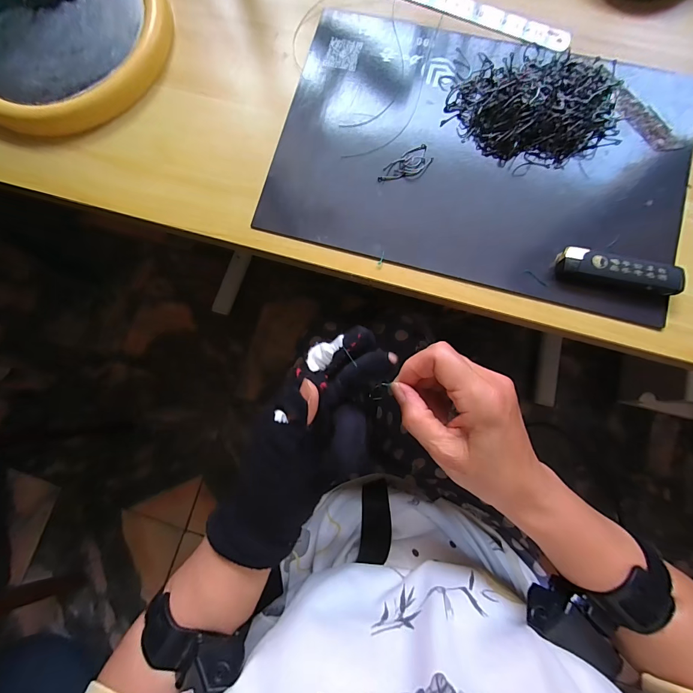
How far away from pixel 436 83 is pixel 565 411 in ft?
3.34

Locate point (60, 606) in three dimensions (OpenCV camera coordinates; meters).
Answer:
(-0.792, 0.722, 0.960)

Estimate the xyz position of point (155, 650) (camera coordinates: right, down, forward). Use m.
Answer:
(-0.137, 0.219, 0.249)

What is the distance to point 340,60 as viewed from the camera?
0.926ft

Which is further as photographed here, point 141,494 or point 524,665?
point 141,494

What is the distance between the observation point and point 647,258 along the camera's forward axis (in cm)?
24.1

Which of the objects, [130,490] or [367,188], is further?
[130,490]

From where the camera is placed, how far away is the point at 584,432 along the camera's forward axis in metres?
1.01

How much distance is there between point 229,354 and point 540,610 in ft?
3.24

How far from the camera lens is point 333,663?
217 millimetres

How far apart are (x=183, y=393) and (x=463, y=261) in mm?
1009

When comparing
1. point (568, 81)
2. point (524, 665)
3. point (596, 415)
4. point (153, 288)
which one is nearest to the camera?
point (524, 665)

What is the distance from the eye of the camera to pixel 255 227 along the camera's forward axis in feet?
0.87

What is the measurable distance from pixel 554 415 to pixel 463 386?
0.98 metres

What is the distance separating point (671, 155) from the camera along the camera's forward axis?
25.5 cm

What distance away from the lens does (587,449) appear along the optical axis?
3.302 feet

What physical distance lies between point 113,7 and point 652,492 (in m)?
1.44

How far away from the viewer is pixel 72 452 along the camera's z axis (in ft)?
3.44

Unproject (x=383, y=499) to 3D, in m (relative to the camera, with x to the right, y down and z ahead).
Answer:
(0.044, 0.181, 0.410)

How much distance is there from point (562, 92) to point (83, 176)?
1.199 ft

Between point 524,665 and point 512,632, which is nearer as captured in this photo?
point 524,665

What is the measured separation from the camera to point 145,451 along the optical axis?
3.378 ft

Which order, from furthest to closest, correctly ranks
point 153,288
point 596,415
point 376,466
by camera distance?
point 153,288, point 596,415, point 376,466
